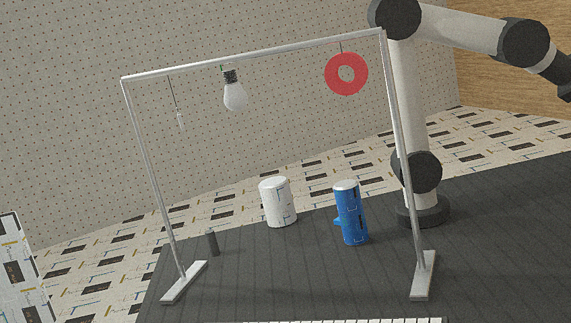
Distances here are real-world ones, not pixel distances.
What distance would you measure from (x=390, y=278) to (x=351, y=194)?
19.6 cm

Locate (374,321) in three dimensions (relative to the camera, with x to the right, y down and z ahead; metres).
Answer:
(0.140, 0.252, 0.900)

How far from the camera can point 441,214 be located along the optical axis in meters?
1.197

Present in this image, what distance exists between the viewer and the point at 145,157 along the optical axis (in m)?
1.121

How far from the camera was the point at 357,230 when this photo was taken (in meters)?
1.184

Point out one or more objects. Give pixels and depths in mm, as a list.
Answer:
- bulb (233, 91): 1005 mm
- cylinder (212, 243): 1295 mm
- can (351, 212): 1172 mm

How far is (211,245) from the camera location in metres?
1.297

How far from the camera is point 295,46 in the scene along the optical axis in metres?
0.946

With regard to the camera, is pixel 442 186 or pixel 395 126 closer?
pixel 395 126

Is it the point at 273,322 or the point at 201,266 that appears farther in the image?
the point at 201,266

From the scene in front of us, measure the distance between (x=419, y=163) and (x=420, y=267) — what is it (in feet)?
0.798

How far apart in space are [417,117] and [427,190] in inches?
6.06

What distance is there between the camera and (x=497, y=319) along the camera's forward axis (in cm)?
86.4

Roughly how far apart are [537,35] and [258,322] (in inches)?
28.56

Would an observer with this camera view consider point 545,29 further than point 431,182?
No

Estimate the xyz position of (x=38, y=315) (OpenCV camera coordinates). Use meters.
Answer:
(-0.911, 0.568, 2.110)

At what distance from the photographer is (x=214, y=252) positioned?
1301mm

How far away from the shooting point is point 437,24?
1088mm
